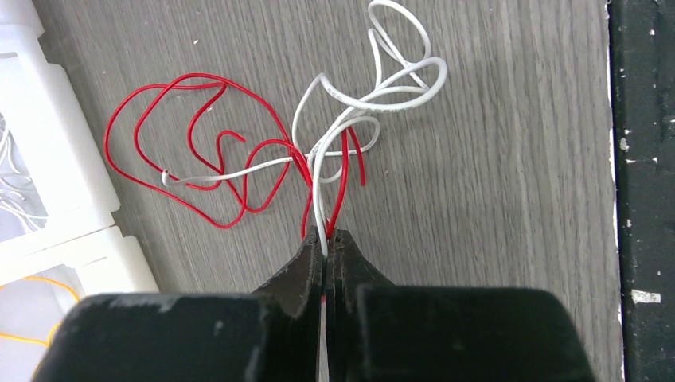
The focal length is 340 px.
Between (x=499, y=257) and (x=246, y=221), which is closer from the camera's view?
(x=499, y=257)

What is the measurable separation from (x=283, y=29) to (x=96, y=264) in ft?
0.558

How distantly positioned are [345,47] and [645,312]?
0.156m

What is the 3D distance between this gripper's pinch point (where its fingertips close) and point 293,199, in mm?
38

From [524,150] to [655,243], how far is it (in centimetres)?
5.4

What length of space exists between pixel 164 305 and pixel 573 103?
13.9 cm

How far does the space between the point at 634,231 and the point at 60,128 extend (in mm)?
277

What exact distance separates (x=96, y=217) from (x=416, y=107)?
0.617 feet

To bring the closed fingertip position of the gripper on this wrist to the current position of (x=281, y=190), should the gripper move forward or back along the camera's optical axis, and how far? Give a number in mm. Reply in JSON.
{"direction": "forward", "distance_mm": 31}

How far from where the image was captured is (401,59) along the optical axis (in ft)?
0.456

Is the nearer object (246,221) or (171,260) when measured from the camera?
(246,221)

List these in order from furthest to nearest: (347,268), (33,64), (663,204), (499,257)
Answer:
(33,64) → (499,257) → (663,204) → (347,268)

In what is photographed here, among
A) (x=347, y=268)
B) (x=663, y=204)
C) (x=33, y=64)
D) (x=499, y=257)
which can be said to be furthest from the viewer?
(x=33, y=64)

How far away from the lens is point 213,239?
0.687 ft

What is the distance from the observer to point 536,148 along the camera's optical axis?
128mm

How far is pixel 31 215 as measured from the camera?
0.285m

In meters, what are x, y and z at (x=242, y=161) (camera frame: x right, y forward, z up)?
(-0.051, 0.186, 0.016)

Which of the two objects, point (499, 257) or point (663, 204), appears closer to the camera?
point (663, 204)

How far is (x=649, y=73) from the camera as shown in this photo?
11.0 centimetres

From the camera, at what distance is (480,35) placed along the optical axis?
4.98 inches

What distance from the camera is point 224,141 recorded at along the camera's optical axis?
188mm

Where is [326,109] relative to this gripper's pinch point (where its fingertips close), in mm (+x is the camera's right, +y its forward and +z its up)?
(-2, 9, 56)

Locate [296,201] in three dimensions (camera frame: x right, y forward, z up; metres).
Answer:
(-0.021, 0.178, -0.005)

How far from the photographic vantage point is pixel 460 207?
0.145 metres

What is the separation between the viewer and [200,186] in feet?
0.667

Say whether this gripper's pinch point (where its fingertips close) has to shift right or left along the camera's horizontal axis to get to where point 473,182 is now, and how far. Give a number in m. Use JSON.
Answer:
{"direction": "right", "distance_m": 0.059}

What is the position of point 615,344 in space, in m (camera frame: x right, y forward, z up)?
(0.110, 0.134, -0.060)
